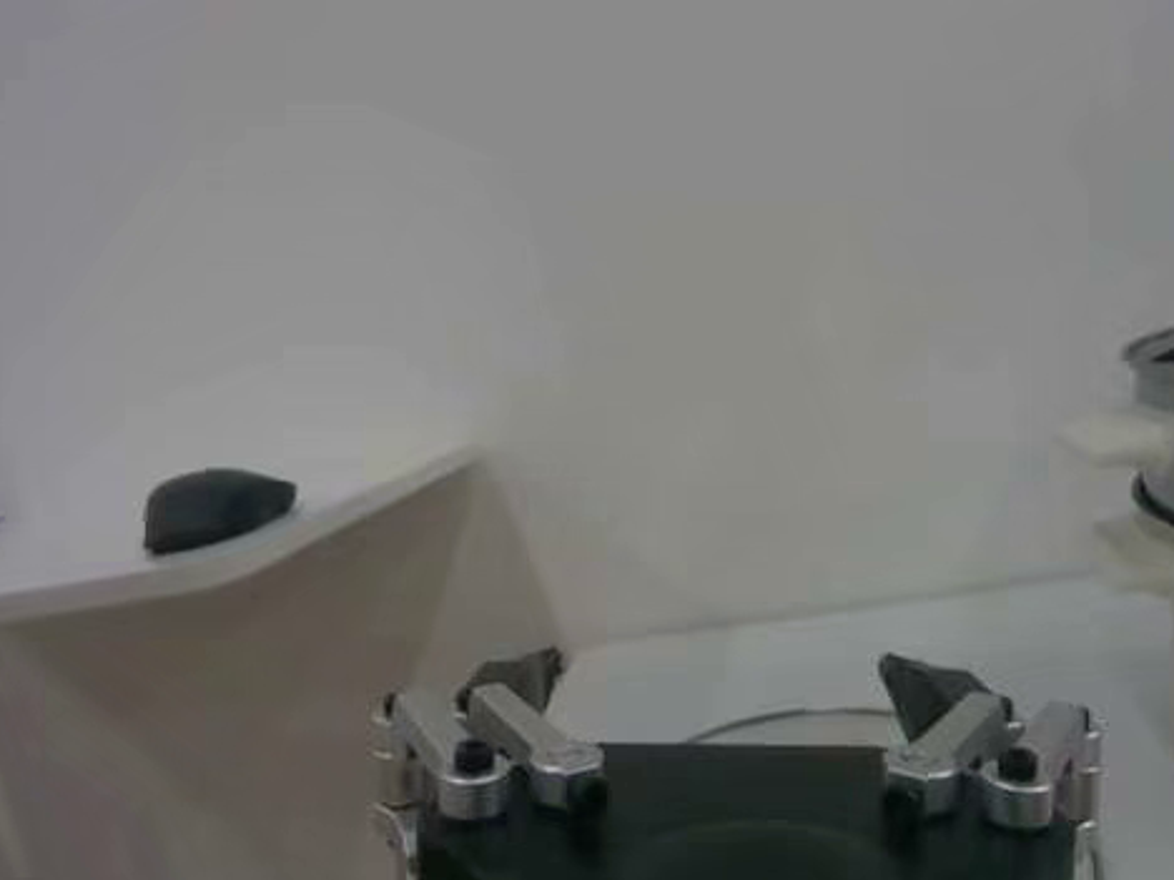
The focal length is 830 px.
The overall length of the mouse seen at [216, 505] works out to 0.09 metres.
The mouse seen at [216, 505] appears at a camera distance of 0.50 metres.
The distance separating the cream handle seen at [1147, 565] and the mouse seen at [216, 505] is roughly 0.52 metres.
